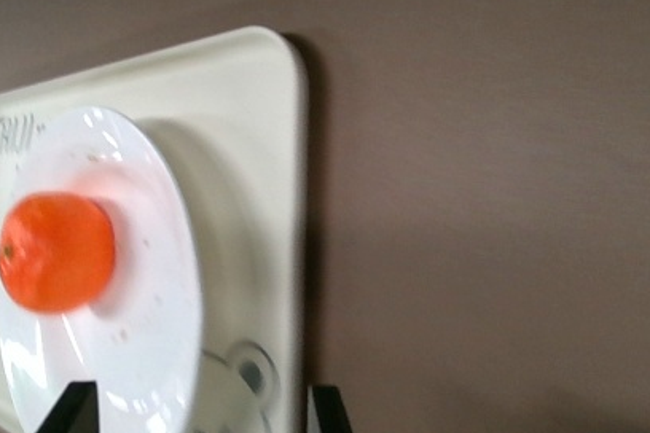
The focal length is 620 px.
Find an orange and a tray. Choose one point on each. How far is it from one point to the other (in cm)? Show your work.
Orange: pixel (56, 244), depth ≈ 35.1 cm
Tray: pixel (219, 102), depth ≈ 32.5 cm
Offset across the image ≈ 12.1 cm
Depth offset = 35.1 - 32.5 = 2.6 cm
Straight-line distance = √(offset across the image² + depth offset²) = √(12.1² + 2.6²) = 12.4 cm
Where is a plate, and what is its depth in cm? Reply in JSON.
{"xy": [131, 341], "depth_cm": 36.9}
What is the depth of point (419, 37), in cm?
24.7
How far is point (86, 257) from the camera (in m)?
0.36
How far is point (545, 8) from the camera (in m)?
0.21
